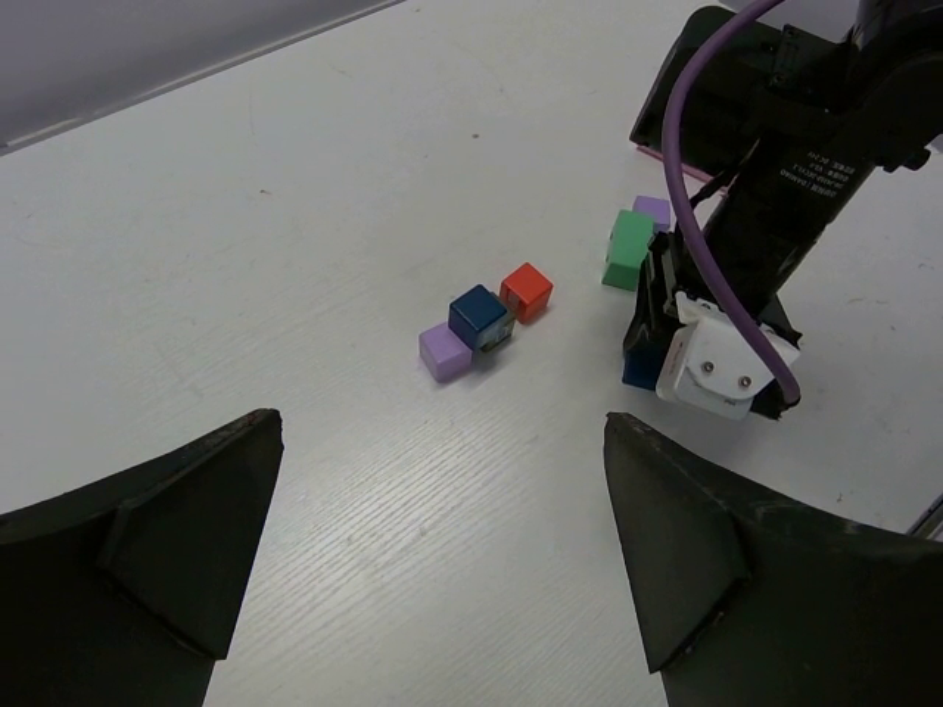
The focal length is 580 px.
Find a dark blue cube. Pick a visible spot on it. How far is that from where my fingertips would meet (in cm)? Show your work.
Where the fingertips would meet: at (439, 424), depth ~ 14.9 cm
Dark blue cube: at (479, 317), depth ~ 39.9 cm
Ahead = object depth - fingertip depth = 39.9 - 14.9 = 25.0 cm
Right of the fingertips ~ 1.9 cm
Down from the fingertips ~ -4.5 cm
Total distance = sqrt(ahead**2 + right**2 + down**2) = sqrt(25.0**2 + 1.9**2 + (-4.5)**2) = 25.5 cm
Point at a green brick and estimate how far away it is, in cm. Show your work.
Location: (634, 229)
Edges: (616, 286), (638, 214)
Size in pixels = sqrt((638 - 616)**2 + (286 - 214)**2) = 75 px
Physical size ~ 6.5 cm
Depth = focal length * physical size / size in pixels = 580 * 6.5 / 75 = 50.3 cm
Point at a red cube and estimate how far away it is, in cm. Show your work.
Location: (525, 287)
Edges: (509, 275), (542, 309)
Size in pixels = sqrt((542 - 509)**2 + (309 - 275)**2) = 47 px
Physical size ~ 3.7 cm
Depth = focal length * physical size / size in pixels = 580 * 3.7 / 47 = 45.7 cm
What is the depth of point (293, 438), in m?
0.414
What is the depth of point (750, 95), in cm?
26.9
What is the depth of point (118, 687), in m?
0.083
